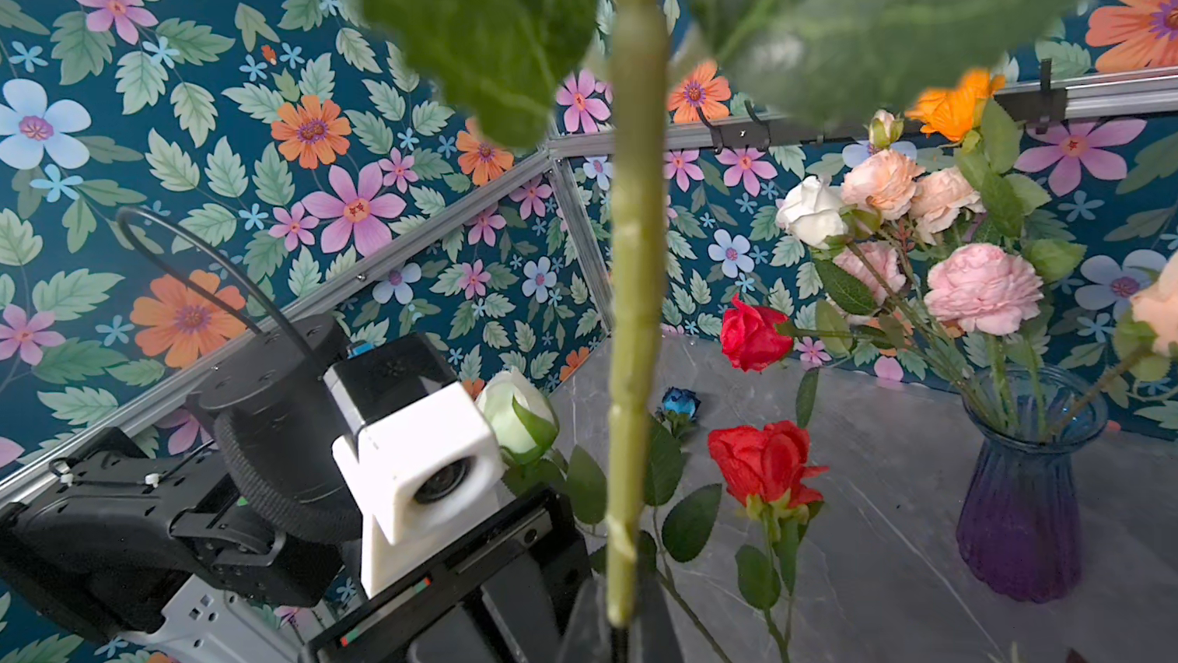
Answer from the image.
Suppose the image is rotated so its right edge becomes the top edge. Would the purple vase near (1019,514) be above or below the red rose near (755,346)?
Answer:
above
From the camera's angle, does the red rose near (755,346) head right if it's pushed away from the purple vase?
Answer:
no
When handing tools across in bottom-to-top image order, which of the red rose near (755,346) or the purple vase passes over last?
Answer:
the red rose
